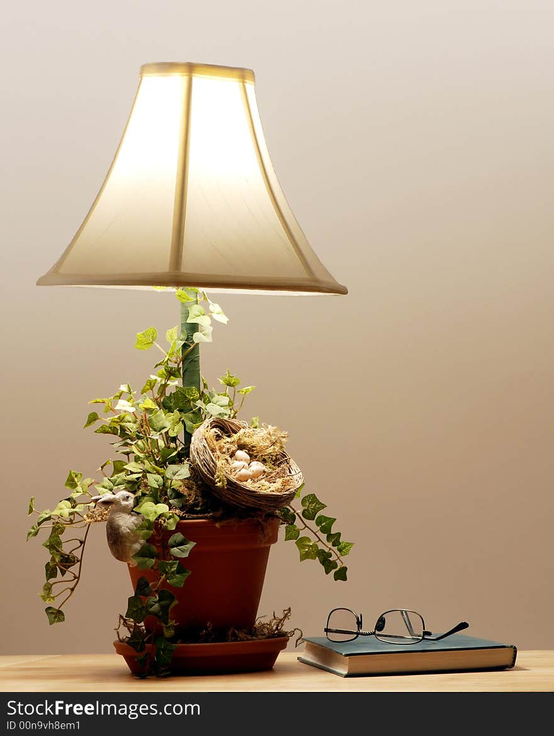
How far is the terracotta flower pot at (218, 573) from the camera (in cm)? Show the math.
Edge pixels: (227, 520), (226, 629)
Actual span ≈ 10.1 cm
Span in pixels = sqrt((227 - 226)^2 + (629 - 520)^2) = 109 px
Focal length ≈ 2130 px
Depth = focal length * actual span / span in pixels = 2130 * 10.1 / 109 = 197.4 cm
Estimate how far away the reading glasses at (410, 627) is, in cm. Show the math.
Edge pixels: (325, 625), (468, 627)
Actual span ≈ 13.8 cm
Span in pixels = sqrt((468 - 325)^2 + (627 - 625)^2) = 143 px
Depth = focal length * actual span / span in pixels = 2130 * 13.8 / 143 = 205.6 cm
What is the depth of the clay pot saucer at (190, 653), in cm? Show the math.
Edge pixels: (116, 652), (285, 648)
Actual span ≈ 15.6 cm
Span in pixels = sqrt((285 - 116)^2 + (652 - 648)^2) = 169 px
Depth = focal length * actual span / span in pixels = 2130 * 15.6 / 169 = 196.6 cm
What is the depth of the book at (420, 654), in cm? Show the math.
Edge pixels: (297, 658), (516, 654)
Actual span ≈ 20.4 cm
Span in pixels = sqrt((516 - 297)^2 + (658 - 654)^2) = 219 px
Depth = focal length * actual span / span in pixels = 2130 * 20.4 / 219 = 198.4 cm
